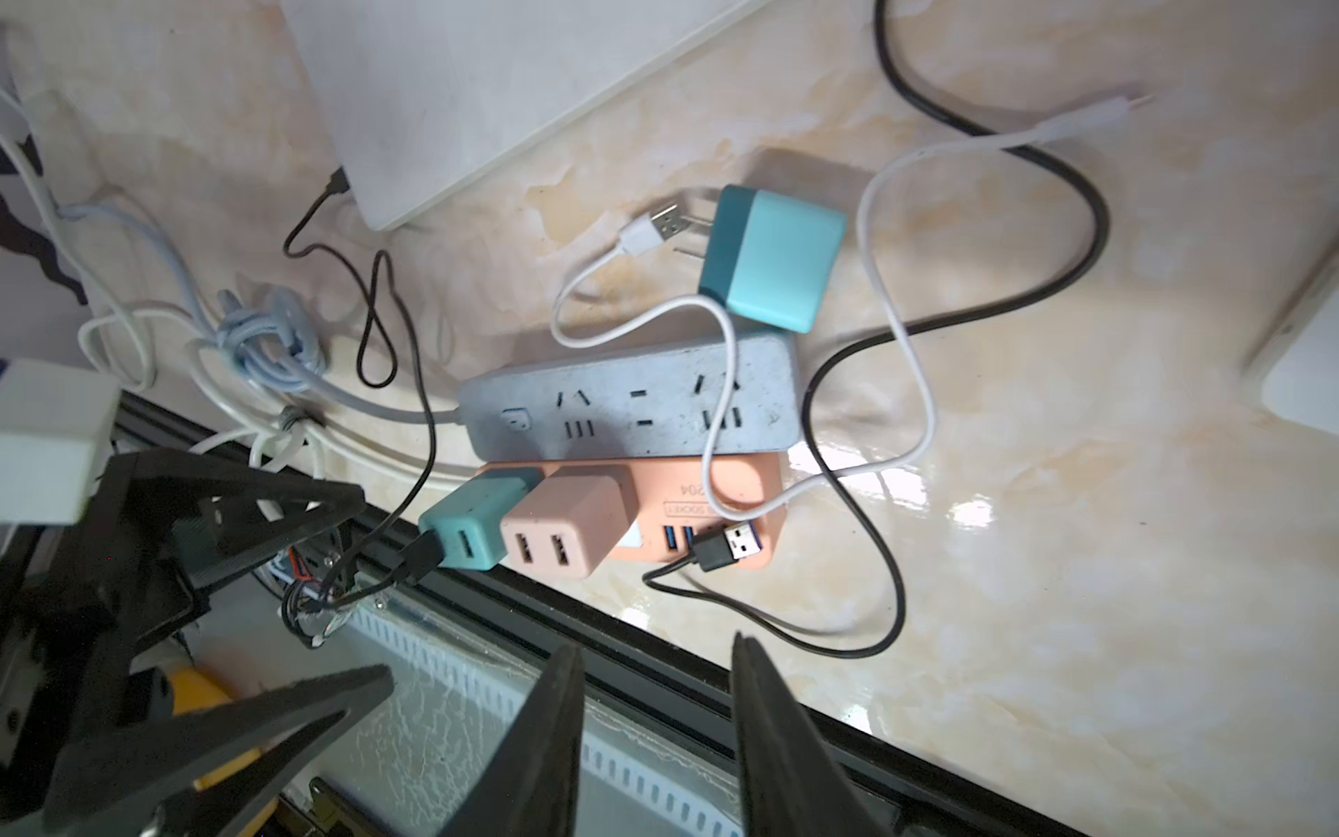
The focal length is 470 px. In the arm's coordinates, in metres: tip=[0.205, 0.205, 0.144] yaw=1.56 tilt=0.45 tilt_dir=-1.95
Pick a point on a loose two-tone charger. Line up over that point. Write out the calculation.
Loose two-tone charger: at (775, 253)
Going straight down, the gripper lands at: (771, 461)
Error right in the picture ≈ -0.005 m
Error up in the picture ≈ 0.076 m
Picture right, in the arm's axes = (cos(yaw), sin(yaw)) = (cos(1.56), sin(1.56)) = (0.011, 1.000)
Picture up, in the arm's axes = (-sin(yaw), cos(yaw)) = (-1.000, 0.011)
Move = error right × picture right + error up × picture up = -0.005 × (0.011, 1.000) + 0.076 × (-1.000, 0.011) = (-0.076, -0.004) m
New position = tip + move = (0.205, 0.205) + (-0.076, -0.004) = (0.129, 0.201) m
Length of the move = √((-0.076)² + (-0.004)²) = 0.076 m
Lined up already (within 0.02 m)? 0.076 ≥ 0.02, so no
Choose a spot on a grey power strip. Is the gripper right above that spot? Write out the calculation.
Grey power strip: at (630, 405)
Going straight down, the gripper lands at: (771, 461)
Error right in the picture ≈ -0.064 m
Error up in the picture ≈ 0.014 m
Picture right, in the arm's axes = (cos(yaw), sin(yaw)) = (cos(1.56), sin(1.56)) = (0.011, 1.000)
Picture up, in the arm's axes = (-sin(yaw), cos(yaw)) = (-1.000, 0.011)
Move = error right × picture right + error up × picture up = -0.064 × (0.011, 1.000) + 0.014 × (-1.000, 0.011) = (-0.015, -0.064) m
New position = tip + move = (0.205, 0.205) + (-0.015, -0.064) = (0.190, 0.141) m
Length of the move = √((-0.015)² + (-0.064)²) = 0.066 m
Lined up (within 0.02 m)? 0.066 ≥ 0.02, so no
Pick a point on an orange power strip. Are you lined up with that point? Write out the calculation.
Orange power strip: at (754, 471)
Going straight down, the gripper lands at: (771, 461)
Error right in the picture ≈ -0.006 m
Error up in the picture ≈ -0.004 m
Picture right, in the arm's axes = (cos(yaw), sin(yaw)) = (cos(1.56), sin(1.56)) = (0.011, 1.000)
Picture up, in the arm's axes = (-sin(yaw), cos(yaw)) = (-1.000, 0.011)
Move = error right × picture right + error up × picture up = -0.006 × (0.011, 1.000) + (-0.004) × (-1.000, 0.011) = (0.004, -0.006) m
New position = tip + move = (0.205, 0.205) + (0.004, -0.006) = (0.209, 0.199) m
Length of the move = √(0.004² + (-0.006)²) = 0.007 m
Lined up (within 0.02 m)? 0.007 < 0.02, so yes
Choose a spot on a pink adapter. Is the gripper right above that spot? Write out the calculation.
Pink adapter: at (572, 522)
Going straight down, the gripper lands at: (771, 461)
Error right in the picture ≈ -0.065 m
Error up in the picture ≈ -0.017 m
Picture right, in the arm's axes = (cos(yaw), sin(yaw)) = (cos(1.56), sin(1.56)) = (0.011, 1.000)
Picture up, in the arm's axes = (-sin(yaw), cos(yaw)) = (-1.000, 0.011)
Move = error right × picture right + error up × picture up = -0.065 × (0.011, 1.000) + (-0.017) × (-1.000, 0.011) = (0.016, -0.065) m
New position = tip + move = (0.205, 0.205) + (0.016, -0.065) = (0.221, 0.140) m
Length of the move = √(0.016² + (-0.065)²) = 0.067 m
Lined up (within 0.02 m)? 0.067 ≥ 0.02, so no
